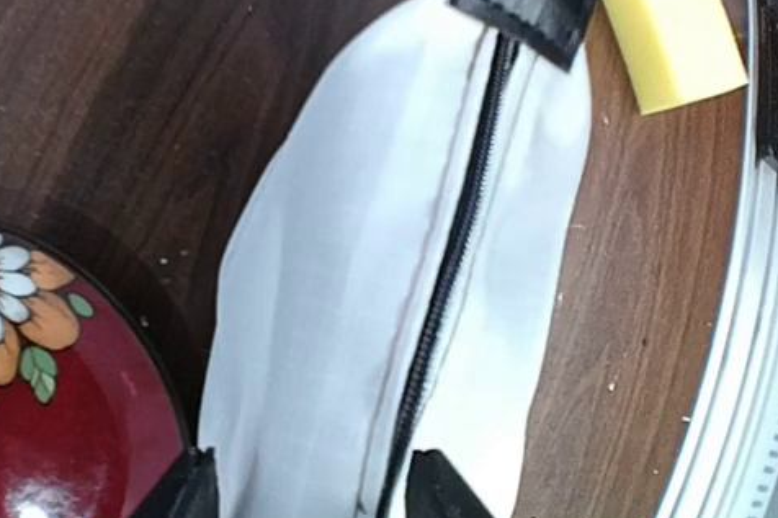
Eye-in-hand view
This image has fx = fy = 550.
Prompt: In a y-up frame laid over the photo, is the y component of the offset vector from the yellow sponge toward the white zip pouch positive or negative?
Response: negative

Prompt: To bring the camera into contact with one of the white zip pouch or the yellow sponge, which needs less travel?
Response: the white zip pouch

Prompt: If the white zip pouch tows the yellow sponge behind it, which way is the pair heading in the image, right or left?
Response: left

Prompt: Would the yellow sponge need a longer hook than the white zip pouch to pull it in to the camera?
Response: yes

Prompt: Scanning the photo from the right edge inward, does the yellow sponge show up later than the white zip pouch?
Response: no

Prompt: Treating the picture as a map oriented with south at the top, which is further south: the white zip pouch or the yellow sponge?
Response: the yellow sponge

